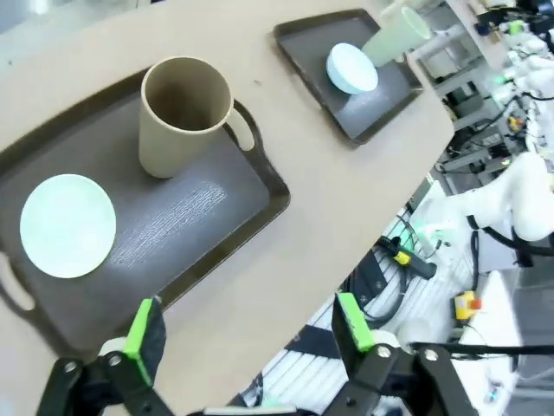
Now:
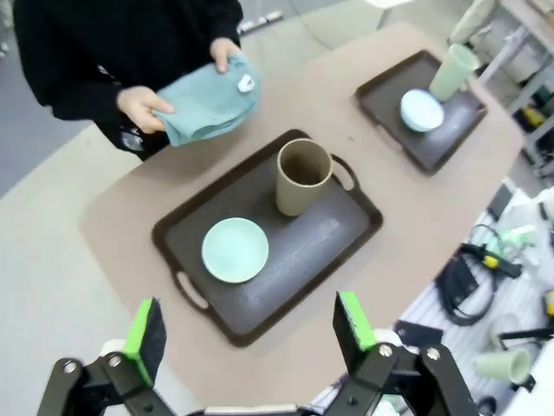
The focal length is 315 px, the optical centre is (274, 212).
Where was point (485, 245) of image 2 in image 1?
[398, 239]
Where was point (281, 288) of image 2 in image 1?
[137, 286]
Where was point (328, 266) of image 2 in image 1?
[207, 257]
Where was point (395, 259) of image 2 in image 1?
[299, 252]
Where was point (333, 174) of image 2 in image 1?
[228, 124]
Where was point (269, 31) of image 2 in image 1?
out of view
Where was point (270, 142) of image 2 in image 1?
[146, 69]
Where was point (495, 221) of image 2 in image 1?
[410, 212]
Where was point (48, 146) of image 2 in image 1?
out of view
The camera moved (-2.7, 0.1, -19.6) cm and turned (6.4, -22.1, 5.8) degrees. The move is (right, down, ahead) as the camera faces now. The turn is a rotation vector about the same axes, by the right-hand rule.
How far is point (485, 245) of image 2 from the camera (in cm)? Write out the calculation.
In image 1: (398, 239)
Lens distortion: too large to triangulate
Estimated depth ≈ 76.6 cm
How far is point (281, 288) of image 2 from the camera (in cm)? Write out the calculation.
In image 1: (137, 286)
Lens distortion: too large to triangulate
Estimated depth ≈ 57.8 cm
